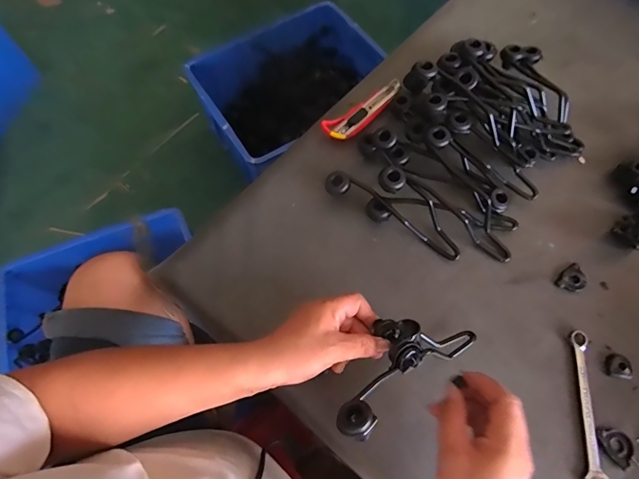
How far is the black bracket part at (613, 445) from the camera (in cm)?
41.0
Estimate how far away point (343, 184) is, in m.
0.488
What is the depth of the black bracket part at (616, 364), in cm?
44.2
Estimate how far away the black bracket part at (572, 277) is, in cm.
48.5
